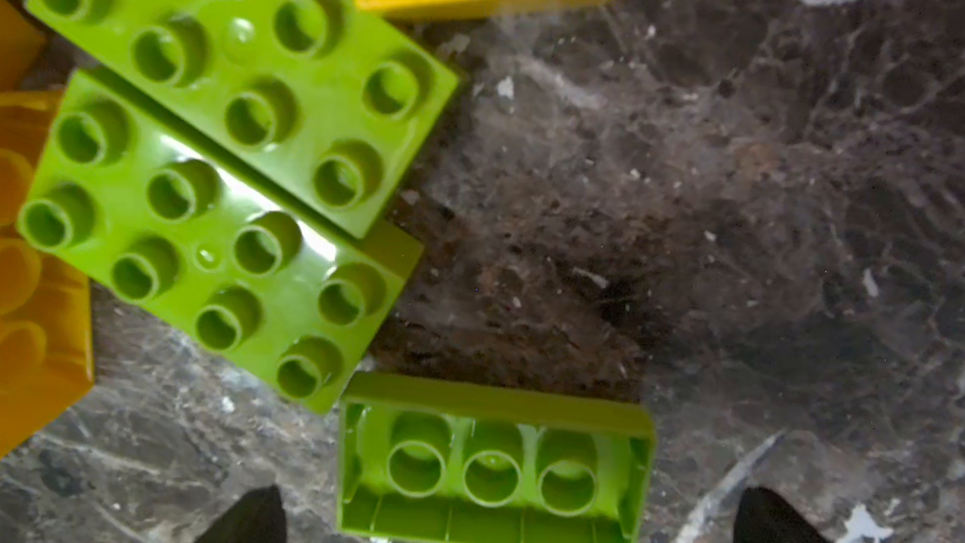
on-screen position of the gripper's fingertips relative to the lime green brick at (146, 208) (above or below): Below.
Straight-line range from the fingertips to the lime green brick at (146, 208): 7.9 cm.
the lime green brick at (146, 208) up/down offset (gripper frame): Up by 4.9 cm.
